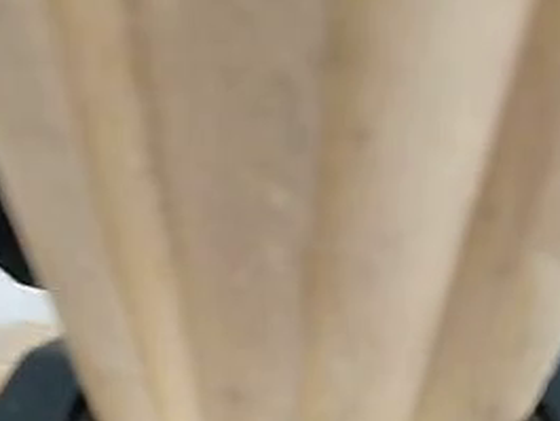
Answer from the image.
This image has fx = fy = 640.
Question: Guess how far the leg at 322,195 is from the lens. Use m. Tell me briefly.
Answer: The range from the camera to the leg at 322,195 is 0.052 m.

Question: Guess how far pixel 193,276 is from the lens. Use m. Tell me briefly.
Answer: The range from the camera to pixel 193,276 is 0.055 m.

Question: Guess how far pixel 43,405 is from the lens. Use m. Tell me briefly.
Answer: The range from the camera to pixel 43,405 is 0.063 m.

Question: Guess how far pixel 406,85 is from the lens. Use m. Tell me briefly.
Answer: The range from the camera to pixel 406,85 is 0.048 m.

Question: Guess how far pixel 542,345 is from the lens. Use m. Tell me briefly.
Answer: The range from the camera to pixel 542,345 is 0.057 m.

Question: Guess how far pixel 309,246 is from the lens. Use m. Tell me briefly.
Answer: The range from the camera to pixel 309,246 is 0.053 m.

